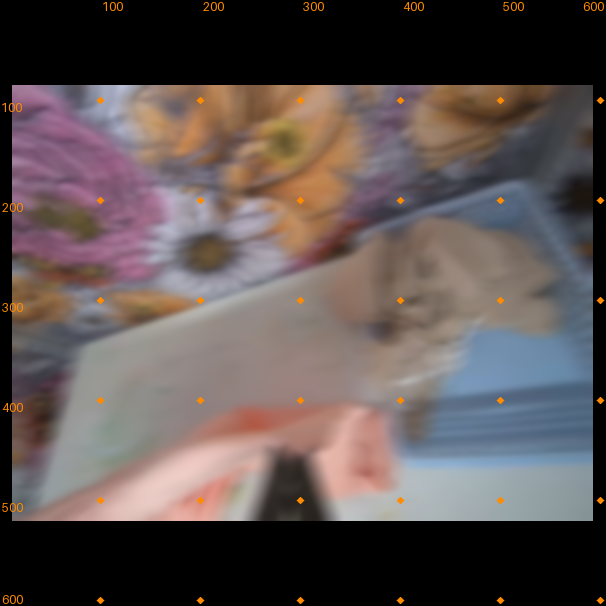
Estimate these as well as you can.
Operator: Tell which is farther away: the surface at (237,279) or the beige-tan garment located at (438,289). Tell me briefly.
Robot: The surface at (237,279) is further.
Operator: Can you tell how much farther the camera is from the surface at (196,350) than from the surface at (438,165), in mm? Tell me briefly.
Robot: About 162 mm.
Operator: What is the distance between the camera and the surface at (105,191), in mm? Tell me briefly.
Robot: That's 362 mm.
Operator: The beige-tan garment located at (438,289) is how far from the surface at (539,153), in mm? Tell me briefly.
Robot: Somewhere around 248 mm.
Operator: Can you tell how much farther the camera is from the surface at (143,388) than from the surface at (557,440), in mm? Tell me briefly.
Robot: 272 mm behind.
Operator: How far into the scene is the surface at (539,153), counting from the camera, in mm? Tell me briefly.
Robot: That's 388 mm.
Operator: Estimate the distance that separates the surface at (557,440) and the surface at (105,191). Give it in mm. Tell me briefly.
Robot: Approximately 685 mm.
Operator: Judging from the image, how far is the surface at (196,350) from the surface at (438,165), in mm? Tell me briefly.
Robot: Approximately 583 mm.
